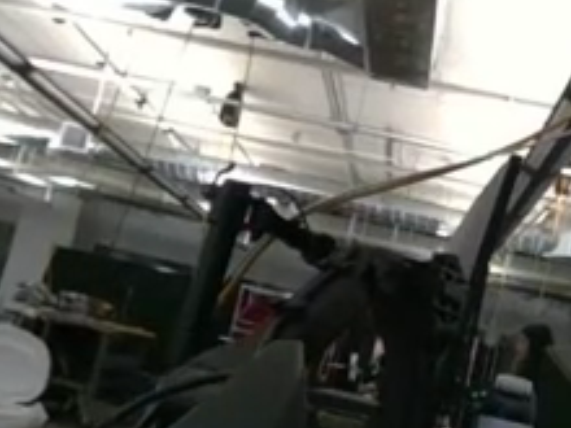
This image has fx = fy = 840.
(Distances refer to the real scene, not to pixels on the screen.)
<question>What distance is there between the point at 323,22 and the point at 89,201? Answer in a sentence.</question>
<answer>The Euclidean distance from the point at 323,22 to the point at 89,201 measures 257 cm.</answer>
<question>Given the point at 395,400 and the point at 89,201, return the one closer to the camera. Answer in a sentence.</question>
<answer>Measured from the camera, the closer of the point at 395,400 and the point at 89,201 is the point at 395,400.</answer>
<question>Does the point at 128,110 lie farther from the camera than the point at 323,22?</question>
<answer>yep</answer>
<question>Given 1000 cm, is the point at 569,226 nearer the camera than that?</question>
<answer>yep</answer>
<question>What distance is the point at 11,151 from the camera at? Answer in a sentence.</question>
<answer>The camera is separated from the point at 11,151 by 546 cm.</answer>
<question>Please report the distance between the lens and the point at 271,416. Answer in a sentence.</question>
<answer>The camera sees the point at 271,416 at a depth of 8 cm.</answer>
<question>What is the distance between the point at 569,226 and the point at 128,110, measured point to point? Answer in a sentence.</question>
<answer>The point at 569,226 and the point at 128,110 sit about 285 cm from each other.</answer>
